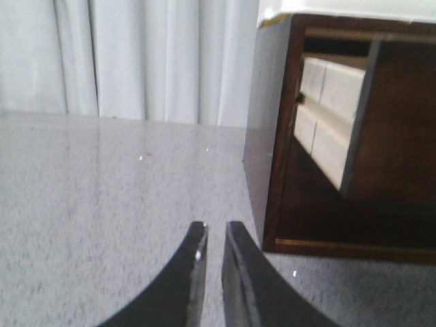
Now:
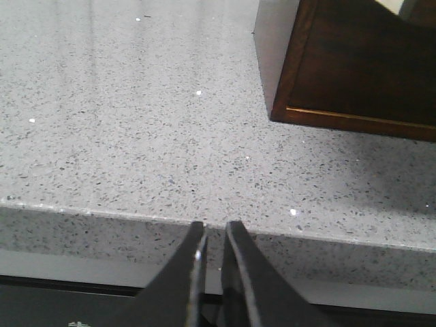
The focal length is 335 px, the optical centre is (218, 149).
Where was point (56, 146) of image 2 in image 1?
[64, 300]
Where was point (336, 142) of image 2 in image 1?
[325, 272]
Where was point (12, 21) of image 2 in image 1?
[30, 171]
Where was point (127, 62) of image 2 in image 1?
[131, 202]
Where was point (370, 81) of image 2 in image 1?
[345, 213]
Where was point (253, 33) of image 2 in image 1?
[242, 162]
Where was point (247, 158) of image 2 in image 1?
hidden
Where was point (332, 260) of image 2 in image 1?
out of view
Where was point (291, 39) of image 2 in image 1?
[270, 184]
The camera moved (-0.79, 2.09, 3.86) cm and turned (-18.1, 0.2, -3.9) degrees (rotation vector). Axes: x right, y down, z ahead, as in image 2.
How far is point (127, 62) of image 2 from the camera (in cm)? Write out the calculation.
Same point in image 1: (131, 202)
Lens distortion: small
With the camera's turn undone = (131, 202) rotated by (18.1, -0.2, 3.9) degrees = (130, 89)
Parallax in y = 89 - 62 = 27 px
Pixels from centre = 89 - 149 = -60 px
Depth = (focal length * move down - pixels from centre * move ahead) / parallax = (335 * 2.09 - (-60) * 3.86) / 27 = (700.15 - (-231.6)) / 27 = 931.75 / 27 = 34.5 cm
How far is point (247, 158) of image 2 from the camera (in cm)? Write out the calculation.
Same point in image 1: hidden, so can't triangulate
Depth by eye ~ 23.4 cm
